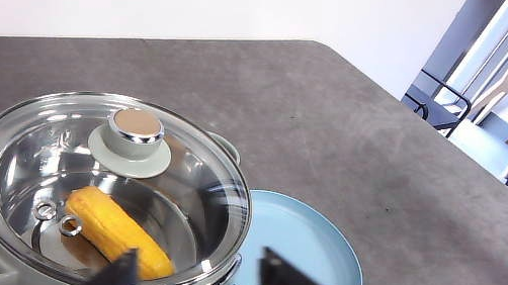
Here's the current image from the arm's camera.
Input: If you crop this photo from the bottom edge upward, is the lid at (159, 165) the last of the two to be cut away, compared with the corn?
Output: yes
Input: Pushing the lid from its right side in the image, would it travel toward the middle or the edge of the photo?
Output: the edge
Input: To group a napkin with the corn, which side of the photo, left or right, should it be placed on?
Output: left
Input: Rotate this image 180 degrees: would the corn then appear lower than the lid?
Output: no
